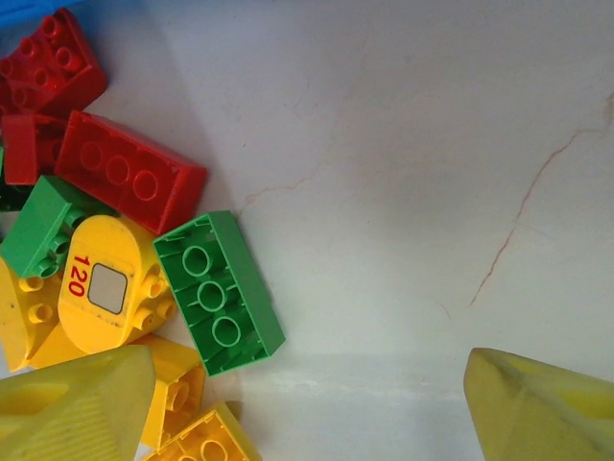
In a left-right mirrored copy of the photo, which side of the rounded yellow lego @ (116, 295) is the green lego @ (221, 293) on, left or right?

left

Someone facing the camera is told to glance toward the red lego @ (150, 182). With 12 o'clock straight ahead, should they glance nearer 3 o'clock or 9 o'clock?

3 o'clock

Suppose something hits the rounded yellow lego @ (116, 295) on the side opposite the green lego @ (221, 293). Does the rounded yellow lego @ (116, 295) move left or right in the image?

right

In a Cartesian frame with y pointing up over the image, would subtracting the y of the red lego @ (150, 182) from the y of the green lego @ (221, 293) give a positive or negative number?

negative

